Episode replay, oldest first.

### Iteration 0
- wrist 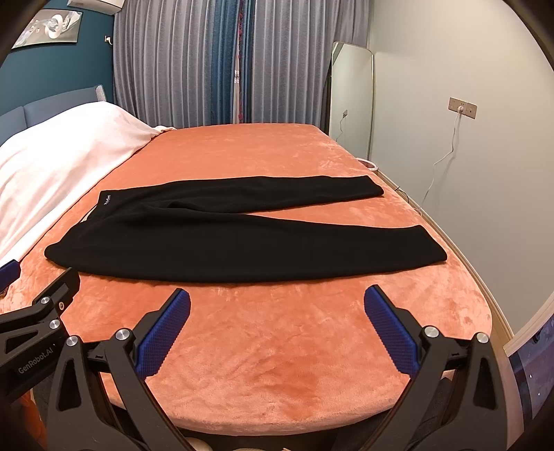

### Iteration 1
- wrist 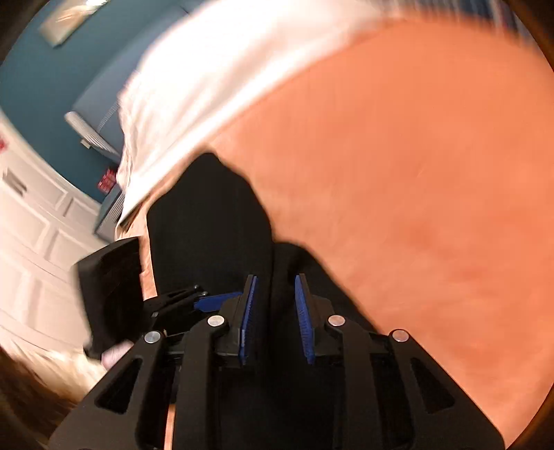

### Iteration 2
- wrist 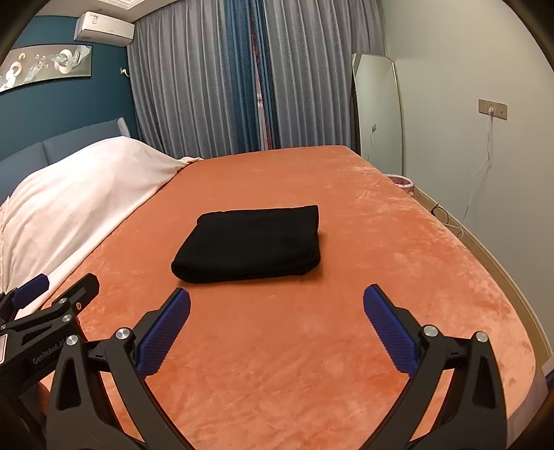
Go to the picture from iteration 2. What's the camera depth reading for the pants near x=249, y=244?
44.6 cm
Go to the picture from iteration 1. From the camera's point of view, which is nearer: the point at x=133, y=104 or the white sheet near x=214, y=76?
The white sheet near x=214, y=76
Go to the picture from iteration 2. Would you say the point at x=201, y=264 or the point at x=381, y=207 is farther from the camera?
The point at x=381, y=207
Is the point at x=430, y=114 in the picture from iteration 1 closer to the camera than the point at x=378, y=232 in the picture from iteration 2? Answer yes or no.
Yes
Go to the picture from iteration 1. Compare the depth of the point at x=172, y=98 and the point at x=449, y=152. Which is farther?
The point at x=172, y=98
